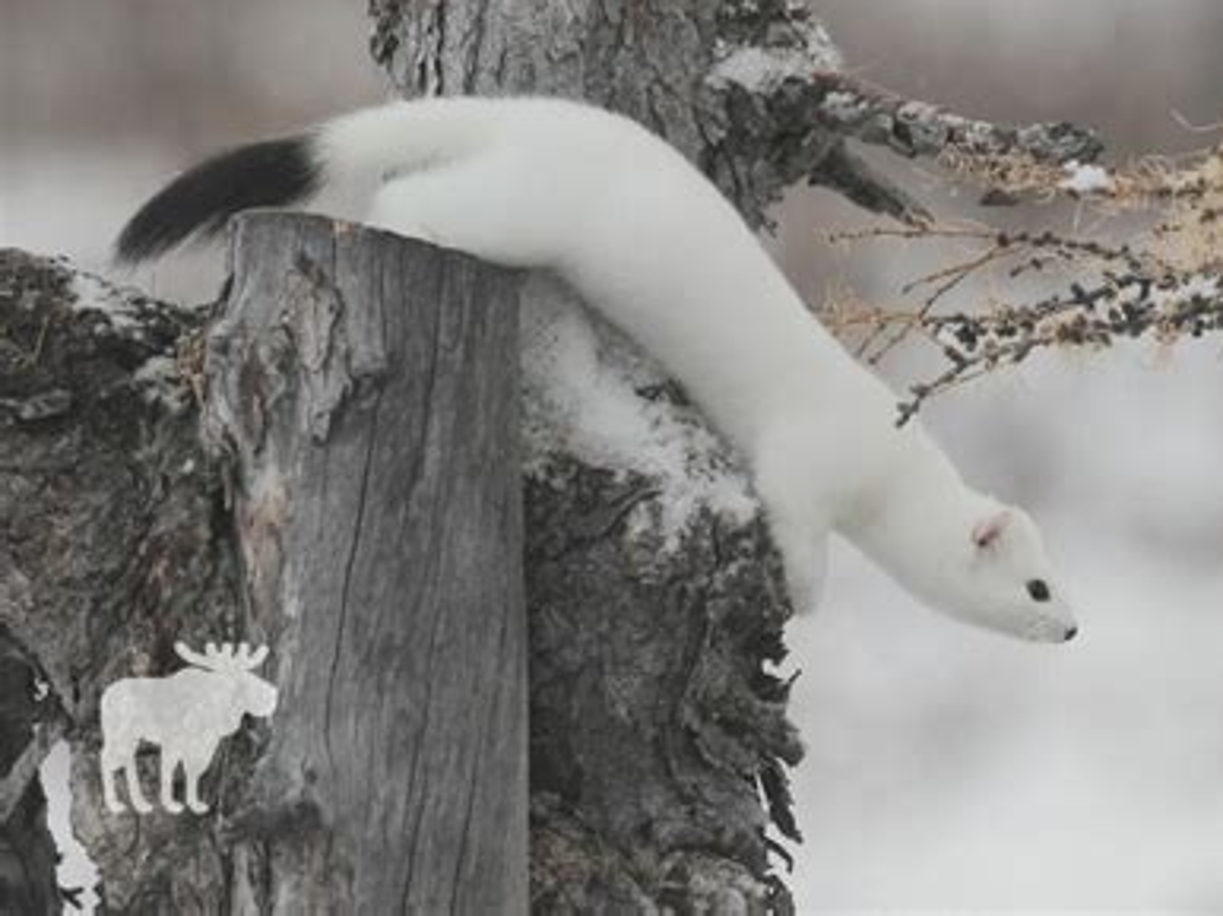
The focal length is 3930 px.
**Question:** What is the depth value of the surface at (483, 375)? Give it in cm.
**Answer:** 97.6

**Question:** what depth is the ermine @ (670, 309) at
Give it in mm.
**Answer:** 1019

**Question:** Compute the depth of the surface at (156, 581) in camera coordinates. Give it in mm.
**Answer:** 980

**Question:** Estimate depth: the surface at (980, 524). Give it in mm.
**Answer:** 1098

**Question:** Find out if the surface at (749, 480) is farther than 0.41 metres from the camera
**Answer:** Yep

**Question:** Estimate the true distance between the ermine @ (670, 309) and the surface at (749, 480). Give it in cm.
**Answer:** 4.9

